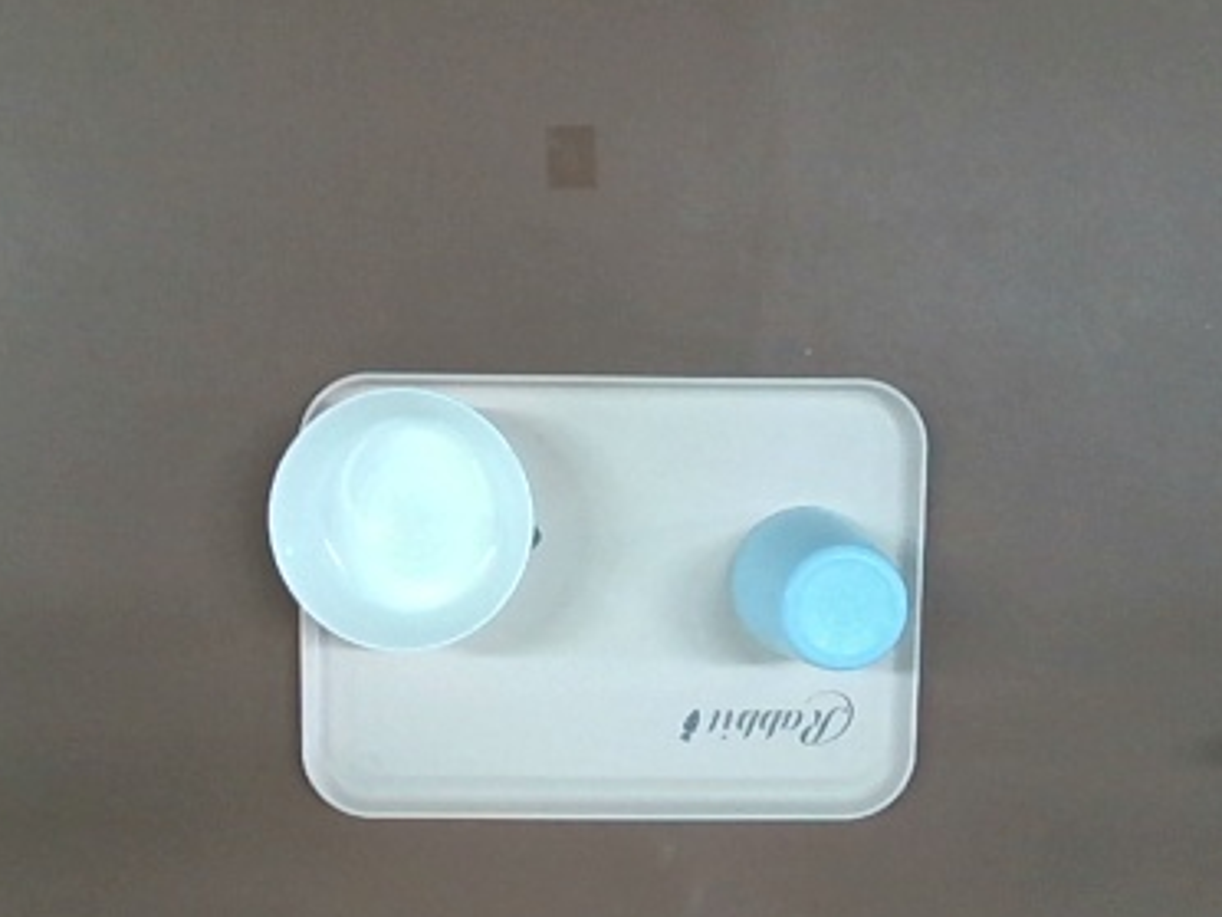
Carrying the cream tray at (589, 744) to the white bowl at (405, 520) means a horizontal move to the left in the frame.
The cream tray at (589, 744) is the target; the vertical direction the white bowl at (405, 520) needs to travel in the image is down.
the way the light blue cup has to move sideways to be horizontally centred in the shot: left.
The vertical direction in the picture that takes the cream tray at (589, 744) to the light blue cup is up.
